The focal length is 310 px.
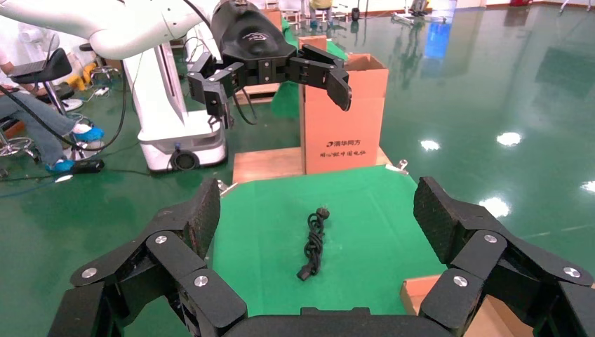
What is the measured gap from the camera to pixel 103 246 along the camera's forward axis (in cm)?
163.5

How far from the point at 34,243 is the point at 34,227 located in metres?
0.155

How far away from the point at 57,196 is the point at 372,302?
222.9cm

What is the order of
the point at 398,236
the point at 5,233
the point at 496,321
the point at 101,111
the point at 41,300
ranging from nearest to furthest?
the point at 496,321 → the point at 398,236 → the point at 41,300 → the point at 5,233 → the point at 101,111

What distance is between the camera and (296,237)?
74.7 cm

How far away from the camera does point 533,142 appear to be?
2197mm

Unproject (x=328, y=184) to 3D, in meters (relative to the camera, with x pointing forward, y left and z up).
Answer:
(0.914, -0.085, -0.039)

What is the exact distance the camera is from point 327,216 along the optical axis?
0.779 metres

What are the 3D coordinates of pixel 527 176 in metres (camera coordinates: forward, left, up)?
(1.883, -1.415, -0.029)

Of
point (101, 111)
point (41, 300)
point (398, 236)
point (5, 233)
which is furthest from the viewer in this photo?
point (101, 111)

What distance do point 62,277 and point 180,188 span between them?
773 millimetres

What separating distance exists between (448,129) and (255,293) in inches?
89.01

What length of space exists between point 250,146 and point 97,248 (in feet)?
3.759

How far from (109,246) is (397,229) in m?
1.564

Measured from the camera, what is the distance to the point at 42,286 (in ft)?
4.722

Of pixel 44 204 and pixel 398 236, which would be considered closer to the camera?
pixel 398 236

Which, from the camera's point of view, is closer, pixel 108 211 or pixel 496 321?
pixel 496 321

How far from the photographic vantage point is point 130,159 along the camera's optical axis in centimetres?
236.6

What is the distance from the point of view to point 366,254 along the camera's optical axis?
0.695 m

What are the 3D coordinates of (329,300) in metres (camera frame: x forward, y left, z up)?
(0.605, -0.059, -0.255)

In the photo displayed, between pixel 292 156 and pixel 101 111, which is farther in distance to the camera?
pixel 101 111

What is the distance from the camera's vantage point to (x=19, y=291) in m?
1.415

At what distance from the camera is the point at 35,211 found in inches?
73.89
